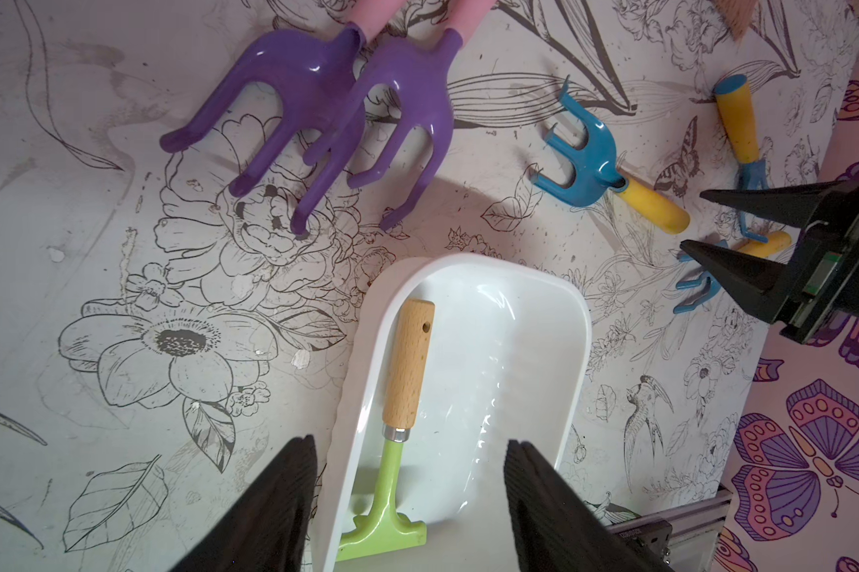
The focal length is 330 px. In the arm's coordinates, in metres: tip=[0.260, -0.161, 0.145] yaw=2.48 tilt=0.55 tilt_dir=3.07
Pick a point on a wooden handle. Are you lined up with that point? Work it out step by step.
Wooden handle: at (416, 314)
Where the gripper would land: (318, 320)
Offset right in the image ≈ 0.059 m
Offset up in the image ≈ 0.003 m
Image right, in the arm's axes = (cos(yaw), sin(yaw)) = (cos(2.48), sin(2.48)) = (-0.789, 0.614)
Image up, in the arm's axes = (-sin(yaw), cos(yaw)) = (-0.614, -0.789)
Move = offset right × image right + offset up × image up = 0.059 × (-0.789, 0.614) + 0.003 × (-0.614, -0.789) = (-0.048, 0.034) m
Target = tip + move = (0.260, -0.161) + (-0.048, 0.034) = (0.212, -0.127) m
Distance to move = √((-0.048)² + 0.034²) = 0.059 m
Lined up (within 0.02 m)? 0.059 ≥ 0.02, so no
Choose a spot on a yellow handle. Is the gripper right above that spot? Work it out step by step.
Yellow handle: at (640, 197)
Where the gripper would land: (318, 320)
Offset right in the image ≈ 0.288 m
Offset up in the image ≈ 0.075 m
Image right, in the arm's axes = (cos(yaw), sin(yaw)) = (cos(2.48), sin(2.48)) = (-0.789, 0.614)
Image up, in the arm's axes = (-sin(yaw), cos(yaw)) = (-0.614, -0.789)
Move = offset right × image right + offset up × image up = 0.288 × (-0.789, 0.614) + 0.075 × (-0.614, -0.789) = (-0.273, 0.118) m
Target = tip + move = (0.260, -0.161) + (-0.273, 0.118) = (-0.013, -0.043) m
Distance to move = √((-0.273)² + 0.118²) = 0.297 m
Lined up (within 0.02 m)? 0.297 ≥ 0.02, so no
